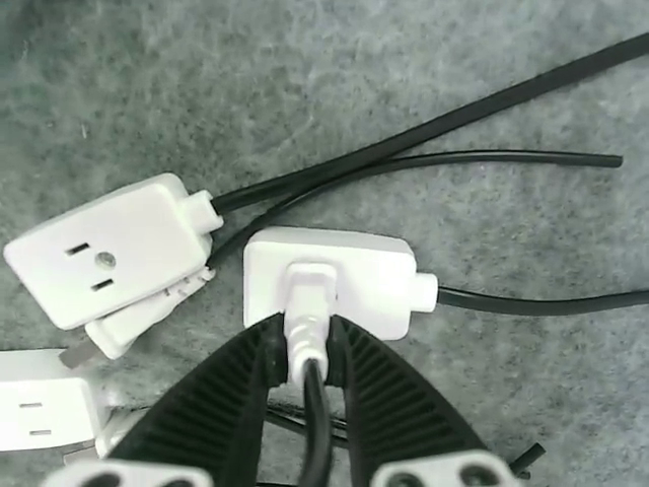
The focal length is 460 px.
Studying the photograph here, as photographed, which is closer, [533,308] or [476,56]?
[476,56]

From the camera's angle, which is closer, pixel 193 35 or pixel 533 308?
pixel 193 35

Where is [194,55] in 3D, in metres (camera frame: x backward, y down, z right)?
(-0.122, -0.050, -0.037)

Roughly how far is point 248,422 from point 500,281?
99 millimetres

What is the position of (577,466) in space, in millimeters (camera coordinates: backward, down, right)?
(-192, 93, 102)

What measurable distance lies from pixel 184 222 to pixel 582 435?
0.569ft

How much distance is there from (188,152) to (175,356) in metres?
0.075

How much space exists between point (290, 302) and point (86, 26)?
8.9cm

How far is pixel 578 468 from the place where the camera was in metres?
0.192

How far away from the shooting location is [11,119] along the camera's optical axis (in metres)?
0.129

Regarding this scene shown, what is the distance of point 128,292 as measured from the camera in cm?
13.1

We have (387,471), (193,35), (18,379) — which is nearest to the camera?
(387,471)

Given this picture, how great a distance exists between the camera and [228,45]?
0.121 metres

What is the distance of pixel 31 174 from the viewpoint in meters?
0.136

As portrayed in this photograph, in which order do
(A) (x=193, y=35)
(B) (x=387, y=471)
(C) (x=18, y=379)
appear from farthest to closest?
(C) (x=18, y=379)
(A) (x=193, y=35)
(B) (x=387, y=471)

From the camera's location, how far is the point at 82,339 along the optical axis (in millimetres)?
158

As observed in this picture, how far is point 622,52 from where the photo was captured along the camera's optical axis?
4.71 inches

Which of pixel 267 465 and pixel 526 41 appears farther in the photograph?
pixel 267 465

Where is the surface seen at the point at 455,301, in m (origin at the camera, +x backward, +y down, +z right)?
(-0.150, 0.019, 0.039)

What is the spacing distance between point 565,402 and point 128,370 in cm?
16.1

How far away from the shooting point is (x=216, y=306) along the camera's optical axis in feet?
0.511

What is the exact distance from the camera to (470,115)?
12.7cm

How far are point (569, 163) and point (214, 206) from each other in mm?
104
